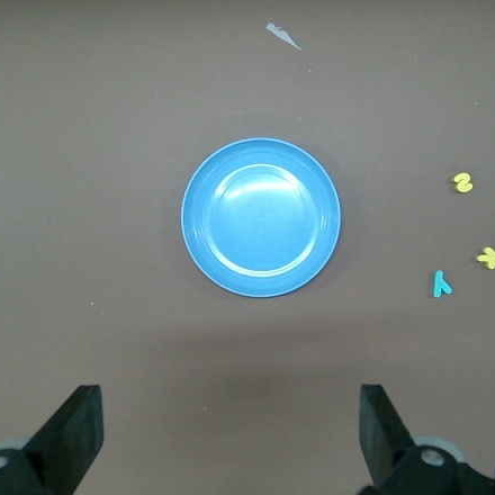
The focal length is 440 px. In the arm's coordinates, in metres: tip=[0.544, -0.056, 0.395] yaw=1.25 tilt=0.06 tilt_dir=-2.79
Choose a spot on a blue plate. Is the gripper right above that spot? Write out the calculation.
Blue plate: at (261, 215)
Going straight down, the gripper lands at: (265, 267)
Offset right in the picture ~ -0.003 m
Offset up in the picture ~ 0.065 m
Picture right, in the arm's axes = (cos(yaw), sin(yaw)) = (cos(1.25), sin(1.25)) = (0.315, 0.949)
Picture up, in the arm's axes = (-sin(yaw), cos(yaw)) = (-0.949, 0.315)
Move = offset right * picture right + offset up * picture up = -0.003 * (0.315, 0.949) + 0.065 * (-0.949, 0.315) = (-0.063, 0.018) m
Goal = tip + move = (0.544, -0.056) + (-0.063, 0.018) = (0.481, -0.038) m
Length of the move = sqrt((-0.063)**2 + 0.018**2) = 0.066 m
Lined up (within 0.02 m)? 0.066 >= 0.02, so no
